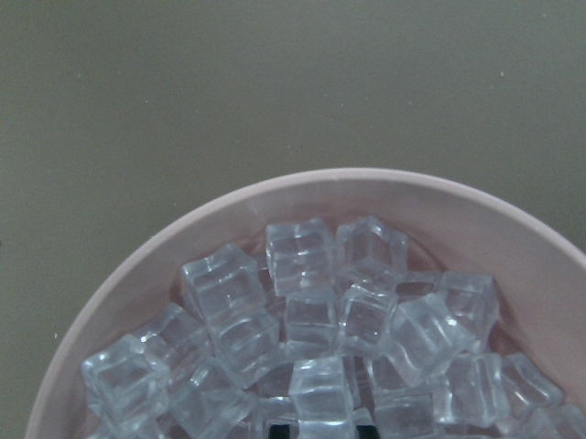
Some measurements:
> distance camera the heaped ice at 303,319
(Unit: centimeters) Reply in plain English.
The camera is separated from the heaped ice at 303,319 by 16.7 centimeters.
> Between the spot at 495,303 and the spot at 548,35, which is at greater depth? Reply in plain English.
Between the spot at 495,303 and the spot at 548,35, the more distant from the lens is the spot at 548,35.
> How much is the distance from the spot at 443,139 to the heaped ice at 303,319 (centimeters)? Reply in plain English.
Measured in 3D, the distance from the spot at 443,139 to the heaped ice at 303,319 is 13.0 centimeters.
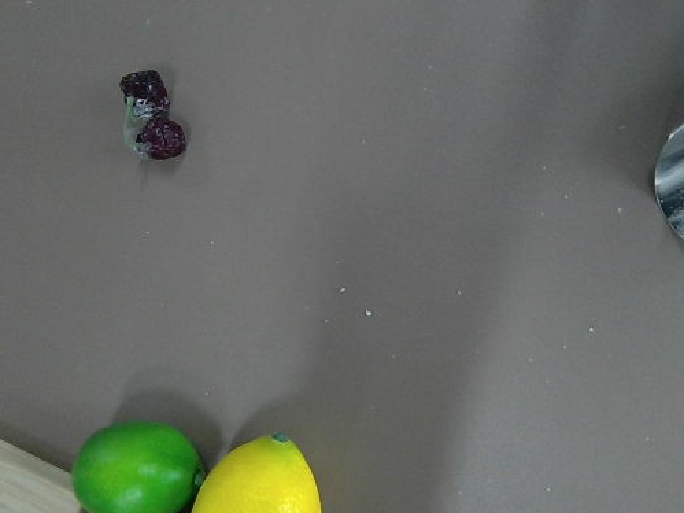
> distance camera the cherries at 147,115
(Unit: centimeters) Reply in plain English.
The camera is separated from the cherries at 147,115 by 36.5 centimeters.
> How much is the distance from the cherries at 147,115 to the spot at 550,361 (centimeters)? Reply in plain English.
Measured in 3D, the distance from the cherries at 147,115 to the spot at 550,361 is 25.9 centimeters.
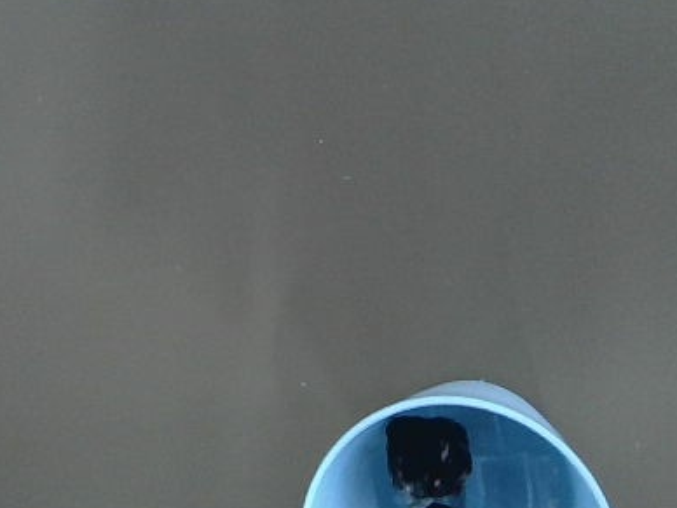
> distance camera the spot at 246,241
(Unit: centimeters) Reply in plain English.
The camera is separated from the spot at 246,241 by 29.7 centimeters.
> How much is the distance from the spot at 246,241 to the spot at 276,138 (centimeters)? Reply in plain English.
Measured in 3D, the distance from the spot at 246,241 to the spot at 276,138 is 3.9 centimeters.
